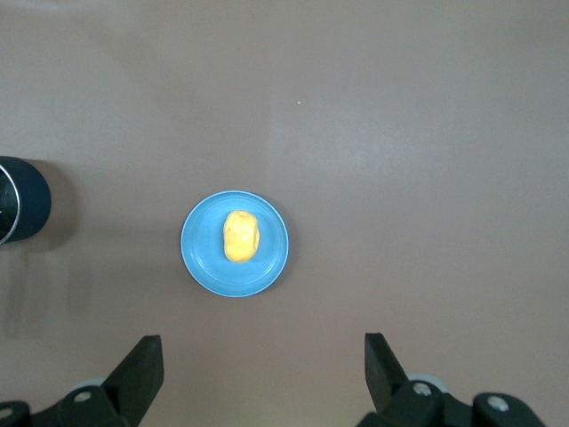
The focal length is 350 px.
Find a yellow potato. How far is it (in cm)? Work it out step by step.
Pixel: (242, 236)
Opposite edges: (241, 211), (241, 261)
Size in pixels = 261 − 211 = 50 px
Real size ≈ 9.0 cm
Depth = focal length × real size / size in pixels = 350 × 9.0 / 50 = 63.0 cm
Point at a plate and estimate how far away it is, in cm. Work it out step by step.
Pixel: (222, 276)
Opposite edges: (181, 243), (288, 243)
Size in pixels = 288 − 181 = 107 px
Real size ≈ 19.7 cm
Depth = focal length × real size / size in pixels = 350 × 19.7 / 107 = 64.4 cm
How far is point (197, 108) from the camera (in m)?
0.627
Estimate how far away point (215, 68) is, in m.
0.618
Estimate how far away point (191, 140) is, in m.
0.633
